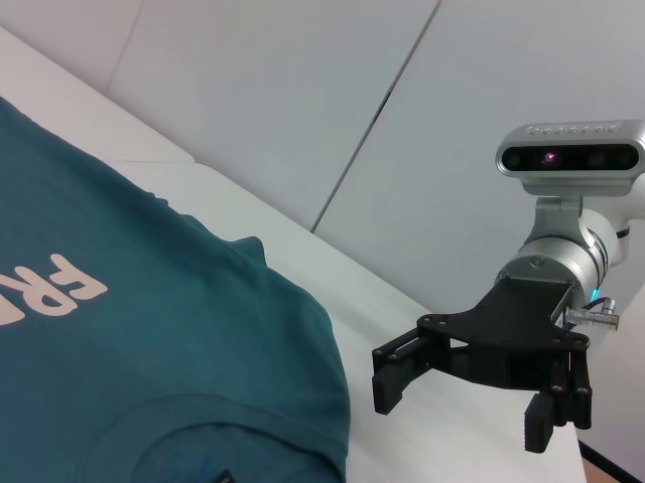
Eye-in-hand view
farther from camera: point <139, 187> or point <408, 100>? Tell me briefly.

Between point <139, 187> and point <408, 100>, the one lying at greater depth is point <408, 100>.

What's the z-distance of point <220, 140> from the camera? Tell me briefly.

Point <220, 140> has a depth from the camera of 34.8 inches.

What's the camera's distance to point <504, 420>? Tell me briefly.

From where the picture was taken, point <504, 420> is about 23.9 inches away.

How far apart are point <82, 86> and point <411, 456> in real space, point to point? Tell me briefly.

The actual distance between point <82, 86> and point <411, 456> is close to 27.8 inches.

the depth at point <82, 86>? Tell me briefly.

Measured from the camera, point <82, 86> is 34.9 inches away.

